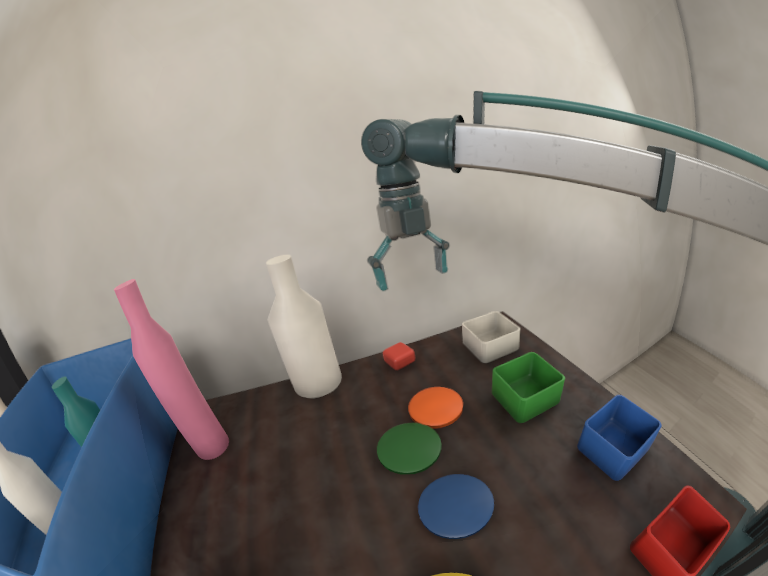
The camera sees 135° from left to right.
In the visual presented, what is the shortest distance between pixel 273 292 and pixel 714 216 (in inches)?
34.78

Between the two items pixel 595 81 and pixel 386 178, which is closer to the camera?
pixel 386 178

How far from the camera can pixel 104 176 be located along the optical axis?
1.812 feet

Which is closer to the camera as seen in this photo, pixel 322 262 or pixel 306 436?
pixel 306 436

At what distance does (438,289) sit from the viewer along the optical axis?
93.1 centimetres

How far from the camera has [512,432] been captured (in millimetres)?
432

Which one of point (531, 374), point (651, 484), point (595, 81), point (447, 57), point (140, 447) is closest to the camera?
point (651, 484)

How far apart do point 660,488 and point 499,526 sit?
230 mm

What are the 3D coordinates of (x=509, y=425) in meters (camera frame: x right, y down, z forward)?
(0.192, 0.211, 0.446)

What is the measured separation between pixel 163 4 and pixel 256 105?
0.400m

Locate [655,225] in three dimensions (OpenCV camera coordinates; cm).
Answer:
(132.3, -30.5, 118.8)

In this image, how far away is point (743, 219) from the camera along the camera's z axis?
0.745 ft

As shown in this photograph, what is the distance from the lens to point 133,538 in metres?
0.254

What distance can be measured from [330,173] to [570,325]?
108.9 centimetres

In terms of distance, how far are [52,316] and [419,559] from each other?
1.077m

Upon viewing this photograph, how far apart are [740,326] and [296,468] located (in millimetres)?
2338

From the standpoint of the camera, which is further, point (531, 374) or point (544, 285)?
point (544, 285)

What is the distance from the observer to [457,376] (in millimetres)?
575

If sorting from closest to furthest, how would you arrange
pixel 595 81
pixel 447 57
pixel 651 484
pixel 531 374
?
pixel 651 484
pixel 531 374
pixel 447 57
pixel 595 81

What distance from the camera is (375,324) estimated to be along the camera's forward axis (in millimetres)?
911

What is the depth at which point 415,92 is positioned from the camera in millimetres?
711

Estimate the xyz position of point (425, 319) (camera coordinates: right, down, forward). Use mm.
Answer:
(122, 93, 955)

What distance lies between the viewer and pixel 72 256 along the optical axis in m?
0.579
